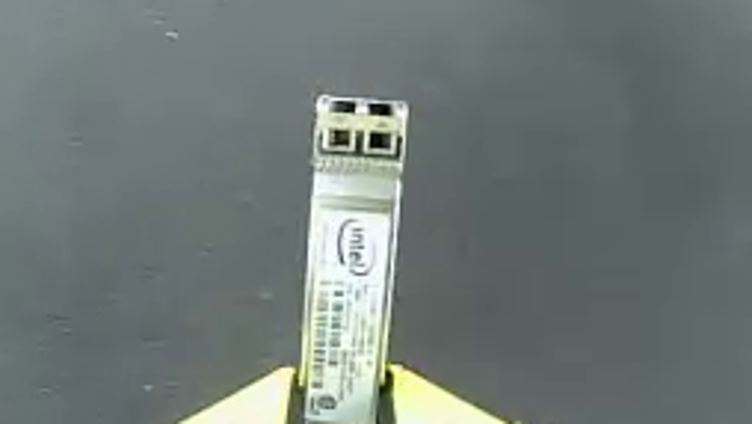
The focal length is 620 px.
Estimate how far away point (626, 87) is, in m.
0.165
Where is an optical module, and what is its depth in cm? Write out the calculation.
Position in the image: (347, 259)
Endpoints: (309, 261), (395, 266)
Apparent size = √((395 − 309)² + (266 − 261)²) = 86 px
Actual size ≈ 1.4 cm
Depth = focal length × actual size / apparent size = 620 × 1.4 / 86 = 10.1 cm
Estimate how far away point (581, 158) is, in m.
0.159
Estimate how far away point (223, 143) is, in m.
0.165
